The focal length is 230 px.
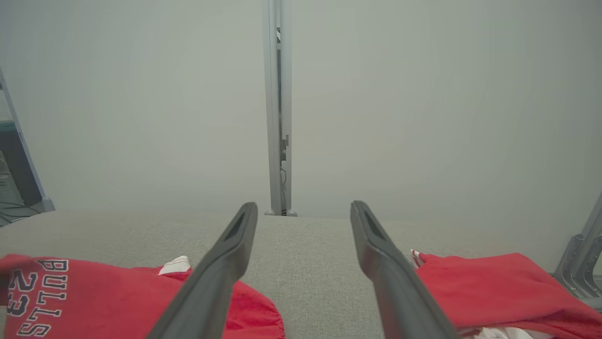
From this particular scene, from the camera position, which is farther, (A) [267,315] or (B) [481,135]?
(B) [481,135]

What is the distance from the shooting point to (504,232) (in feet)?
2.429

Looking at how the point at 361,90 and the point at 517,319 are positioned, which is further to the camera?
the point at 361,90

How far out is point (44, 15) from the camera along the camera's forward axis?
674mm

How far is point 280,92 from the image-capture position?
70.0cm

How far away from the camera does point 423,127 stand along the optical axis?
0.677m

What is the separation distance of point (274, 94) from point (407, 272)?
2.248ft

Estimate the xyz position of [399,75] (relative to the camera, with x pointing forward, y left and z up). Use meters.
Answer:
(0.644, -0.280, 0.263)

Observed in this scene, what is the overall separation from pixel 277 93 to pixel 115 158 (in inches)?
24.71

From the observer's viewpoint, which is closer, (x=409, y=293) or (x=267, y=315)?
(x=409, y=293)

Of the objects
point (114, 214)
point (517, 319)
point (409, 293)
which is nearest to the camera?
point (409, 293)

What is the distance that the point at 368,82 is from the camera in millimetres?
660

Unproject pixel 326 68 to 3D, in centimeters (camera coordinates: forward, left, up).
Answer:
(66.2, -7.9, 29.0)

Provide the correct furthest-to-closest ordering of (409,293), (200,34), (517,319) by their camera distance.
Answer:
1. (200,34)
2. (517,319)
3. (409,293)

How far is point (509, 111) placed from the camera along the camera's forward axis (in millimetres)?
632

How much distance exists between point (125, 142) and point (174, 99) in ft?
0.831

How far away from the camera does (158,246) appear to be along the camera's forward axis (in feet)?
1.230

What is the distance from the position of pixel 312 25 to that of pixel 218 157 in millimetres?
488

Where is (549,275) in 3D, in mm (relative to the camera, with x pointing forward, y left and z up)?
(281, -324, -137)

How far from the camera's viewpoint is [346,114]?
0.696m

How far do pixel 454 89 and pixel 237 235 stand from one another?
756mm

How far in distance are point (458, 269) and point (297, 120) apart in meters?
0.551

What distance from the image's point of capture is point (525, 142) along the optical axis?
651mm
